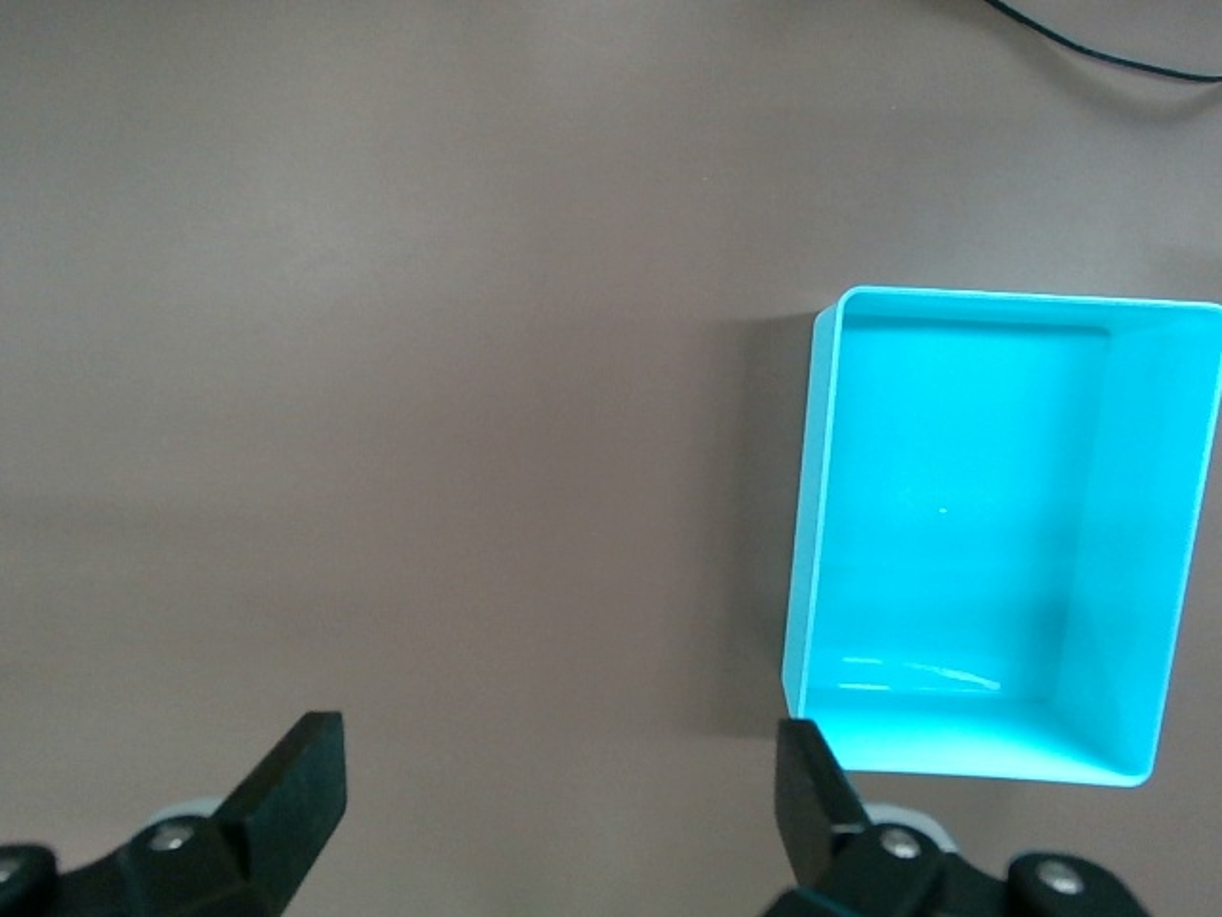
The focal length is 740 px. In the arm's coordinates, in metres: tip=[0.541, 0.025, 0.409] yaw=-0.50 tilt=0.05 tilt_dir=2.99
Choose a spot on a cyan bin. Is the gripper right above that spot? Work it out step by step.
Cyan bin: at (814, 553)
Going straight down, the gripper lands at: (620, 468)
Offset right in the picture ~ 0.129 m
Offset up in the picture ~ -0.044 m
Picture right, in the arm's axes = (cos(yaw), sin(yaw)) = (cos(-0.50), sin(-0.50)) = (0.878, -0.479)
Picture up, in the arm's axes = (-sin(yaw), cos(yaw)) = (0.479, 0.878)
Move = offset right * picture right + offset up * picture up = 0.129 * (0.878, -0.479) + (-0.044) * (0.479, 0.878) = (0.092, -0.100) m
New position = tip + move = (0.541, 0.025) + (0.092, -0.100) = (0.633, -0.075) m
Length of the move = sqrt(0.092**2 + (-0.100)**2) = 0.136 m
Lined up (within 0.02 m)? 0.136 >= 0.02, so no
